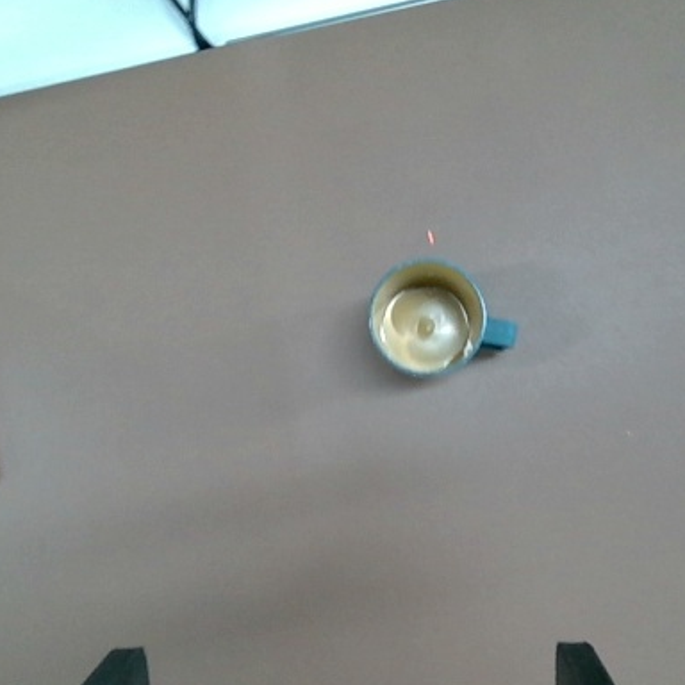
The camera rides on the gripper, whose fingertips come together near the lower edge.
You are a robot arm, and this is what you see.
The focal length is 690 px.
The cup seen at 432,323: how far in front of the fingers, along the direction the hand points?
Measured along the approach axis, the fingertips are short of the cup seen at 432,323 by 420 mm.
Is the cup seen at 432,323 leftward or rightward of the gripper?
The side of the gripper that the cup seen at 432,323 is on is the right.
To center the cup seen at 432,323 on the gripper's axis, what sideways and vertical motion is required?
The in-plane displacement from the gripper axis to the cup seen at 432,323 amounts to 43 mm to the right and 80 mm up.
